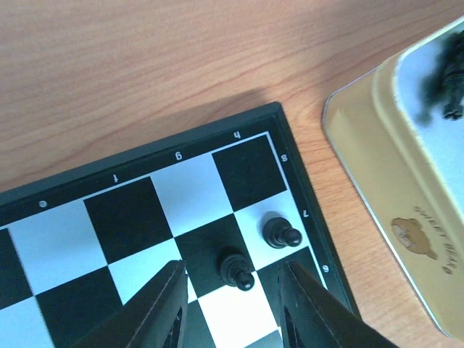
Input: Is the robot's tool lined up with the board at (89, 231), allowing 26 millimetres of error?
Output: no
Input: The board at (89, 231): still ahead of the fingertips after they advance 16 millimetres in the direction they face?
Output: yes
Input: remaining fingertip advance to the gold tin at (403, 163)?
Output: 53 millimetres
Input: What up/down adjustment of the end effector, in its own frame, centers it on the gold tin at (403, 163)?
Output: up 20 millimetres
